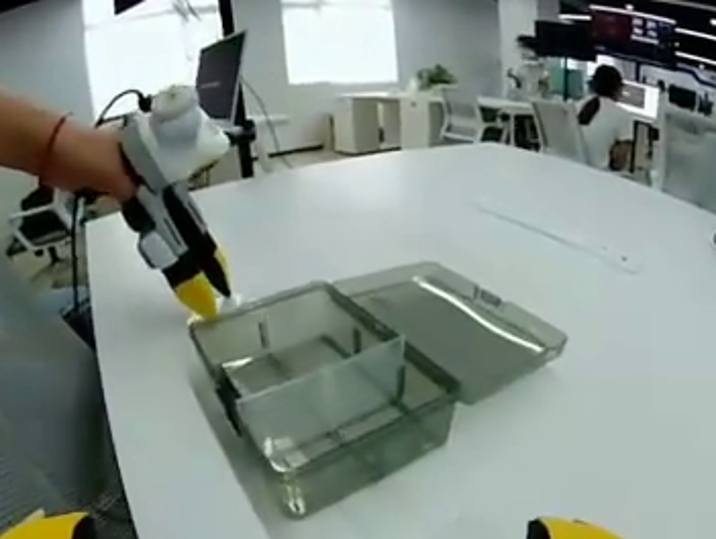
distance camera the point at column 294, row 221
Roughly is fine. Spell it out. Sixty-three centimetres.
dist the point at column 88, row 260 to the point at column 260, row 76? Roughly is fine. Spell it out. Four hundred eighty-four centimetres.
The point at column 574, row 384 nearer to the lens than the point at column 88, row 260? Yes.
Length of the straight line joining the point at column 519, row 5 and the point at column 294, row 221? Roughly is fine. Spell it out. Five hundred ninety-four centimetres.
